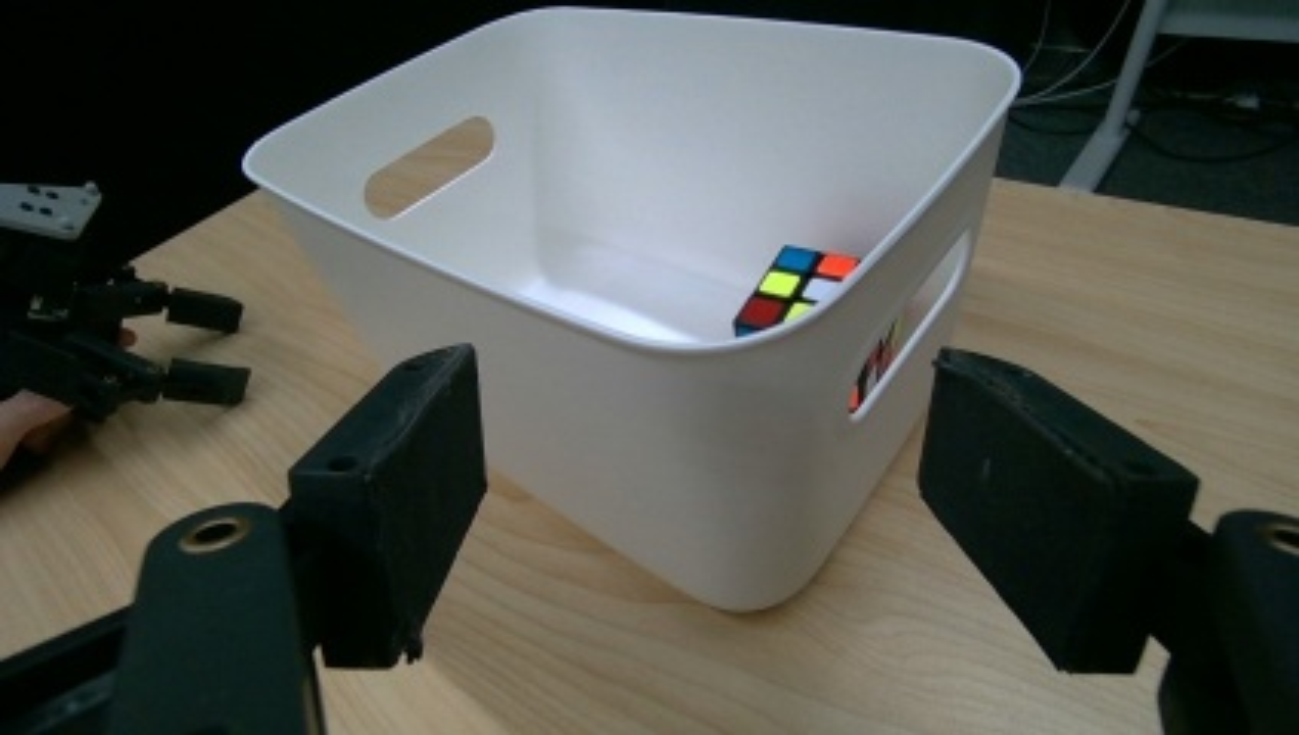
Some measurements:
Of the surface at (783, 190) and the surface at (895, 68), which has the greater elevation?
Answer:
surface at (895, 68)
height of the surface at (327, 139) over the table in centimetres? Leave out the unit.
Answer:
13.7
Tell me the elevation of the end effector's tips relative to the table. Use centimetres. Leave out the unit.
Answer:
16.2
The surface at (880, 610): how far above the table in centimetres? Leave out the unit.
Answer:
0.0
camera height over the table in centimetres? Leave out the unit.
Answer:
24.6
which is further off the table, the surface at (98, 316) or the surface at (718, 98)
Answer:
surface at (718, 98)
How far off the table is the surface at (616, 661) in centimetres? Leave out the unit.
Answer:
0.0
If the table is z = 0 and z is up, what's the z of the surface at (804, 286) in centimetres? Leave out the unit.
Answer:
6.3
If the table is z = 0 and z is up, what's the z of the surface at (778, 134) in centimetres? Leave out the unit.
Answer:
10.1
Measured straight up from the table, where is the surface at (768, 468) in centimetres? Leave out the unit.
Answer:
9.9
